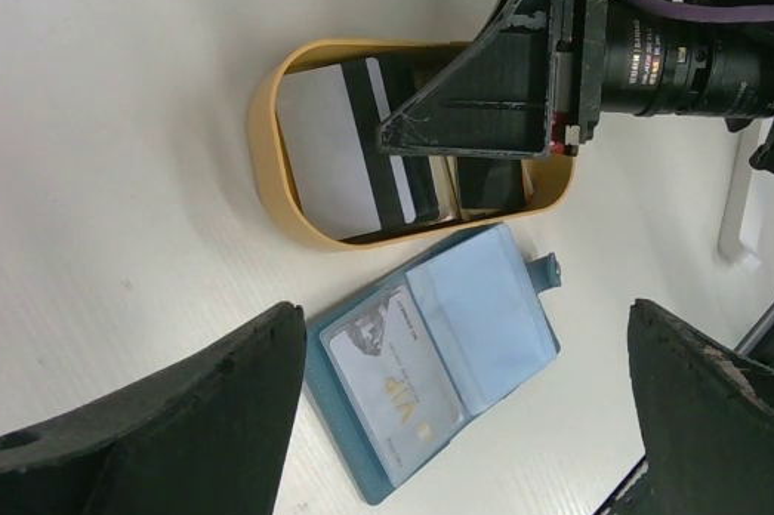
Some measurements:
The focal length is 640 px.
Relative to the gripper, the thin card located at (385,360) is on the left.
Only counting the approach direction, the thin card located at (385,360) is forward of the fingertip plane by 8.4 centimeters.
